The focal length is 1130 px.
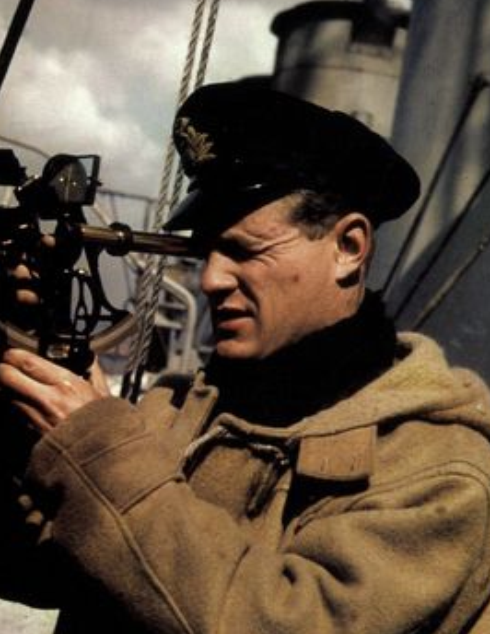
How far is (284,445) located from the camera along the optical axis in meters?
1.73

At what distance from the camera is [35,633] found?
3111 mm

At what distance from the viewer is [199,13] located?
2.67 metres

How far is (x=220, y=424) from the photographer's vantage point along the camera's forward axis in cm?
181

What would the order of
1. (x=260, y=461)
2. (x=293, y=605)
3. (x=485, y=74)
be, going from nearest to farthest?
(x=293, y=605), (x=260, y=461), (x=485, y=74)

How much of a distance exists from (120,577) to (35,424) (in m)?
0.28

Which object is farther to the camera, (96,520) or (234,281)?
(234,281)

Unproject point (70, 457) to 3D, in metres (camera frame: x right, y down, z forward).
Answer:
(-0.24, 0.20, 1.56)

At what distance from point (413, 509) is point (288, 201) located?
0.57 m

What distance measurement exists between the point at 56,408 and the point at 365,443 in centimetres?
45

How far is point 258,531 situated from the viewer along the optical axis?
1.71 m

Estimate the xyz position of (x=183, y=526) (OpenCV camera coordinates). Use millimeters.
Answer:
(-83, 282, 1515)

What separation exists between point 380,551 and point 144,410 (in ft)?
2.34

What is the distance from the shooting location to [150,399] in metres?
2.15

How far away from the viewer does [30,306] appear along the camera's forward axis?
1.75 m

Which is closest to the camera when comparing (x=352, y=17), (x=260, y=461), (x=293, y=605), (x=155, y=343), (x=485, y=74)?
(x=293, y=605)

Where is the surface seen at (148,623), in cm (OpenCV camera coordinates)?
(-13, 41, 150)

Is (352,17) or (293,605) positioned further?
(352,17)

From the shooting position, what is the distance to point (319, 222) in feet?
6.09

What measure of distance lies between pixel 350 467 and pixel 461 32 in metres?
6.42

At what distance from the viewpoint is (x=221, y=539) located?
1.55m

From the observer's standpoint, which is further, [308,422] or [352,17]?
[352,17]

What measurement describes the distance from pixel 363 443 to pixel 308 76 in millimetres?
13022
